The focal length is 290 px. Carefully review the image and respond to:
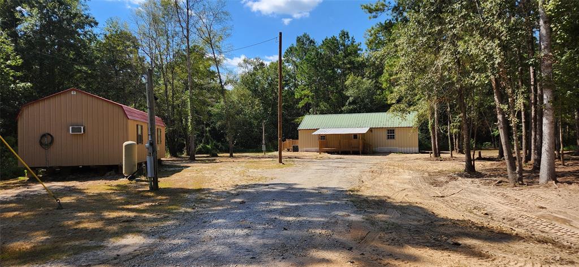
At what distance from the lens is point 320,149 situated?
2614cm

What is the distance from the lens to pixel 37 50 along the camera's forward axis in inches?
727

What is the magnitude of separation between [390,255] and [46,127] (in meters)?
12.9

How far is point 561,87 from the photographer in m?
7.52

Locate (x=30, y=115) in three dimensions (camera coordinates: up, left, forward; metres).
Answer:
(0.69, 9.71, 10.77)

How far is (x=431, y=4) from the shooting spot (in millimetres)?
9125

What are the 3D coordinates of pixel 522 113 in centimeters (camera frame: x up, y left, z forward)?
(76, -909, 1118)

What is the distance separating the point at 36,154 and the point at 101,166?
2144 mm

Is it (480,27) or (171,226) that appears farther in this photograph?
(480,27)

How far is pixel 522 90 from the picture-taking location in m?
8.90

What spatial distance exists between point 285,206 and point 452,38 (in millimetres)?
7246

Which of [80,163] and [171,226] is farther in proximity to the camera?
[80,163]

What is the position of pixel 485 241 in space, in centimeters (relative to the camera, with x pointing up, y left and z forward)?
(-146, -265, 387)

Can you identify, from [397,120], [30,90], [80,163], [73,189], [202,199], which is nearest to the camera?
[202,199]

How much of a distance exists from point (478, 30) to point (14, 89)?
19835mm

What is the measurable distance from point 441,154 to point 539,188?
16.2 meters

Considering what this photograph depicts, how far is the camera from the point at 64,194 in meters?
7.61

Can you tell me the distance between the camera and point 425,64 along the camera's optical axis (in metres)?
10.2

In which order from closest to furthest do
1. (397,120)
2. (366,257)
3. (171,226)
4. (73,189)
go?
(366,257)
(171,226)
(73,189)
(397,120)

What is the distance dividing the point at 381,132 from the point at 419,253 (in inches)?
947

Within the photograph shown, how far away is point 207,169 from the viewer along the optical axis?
1344 cm

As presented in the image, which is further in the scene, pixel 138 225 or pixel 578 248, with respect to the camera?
pixel 138 225

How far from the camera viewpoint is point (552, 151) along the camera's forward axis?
7.53m
